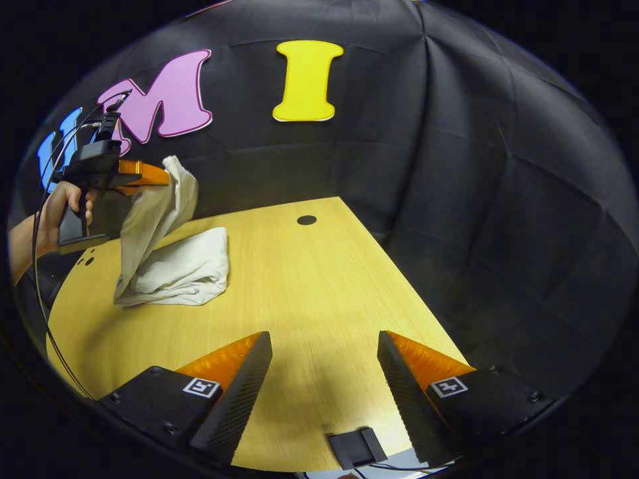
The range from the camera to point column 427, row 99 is 44.0 cm.
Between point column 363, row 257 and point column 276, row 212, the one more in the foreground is point column 363, row 257.
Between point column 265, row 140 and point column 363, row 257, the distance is 43.2 cm.
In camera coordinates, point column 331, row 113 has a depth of 49.6 cm.
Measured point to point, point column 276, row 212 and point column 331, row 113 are 38.0 cm apart.
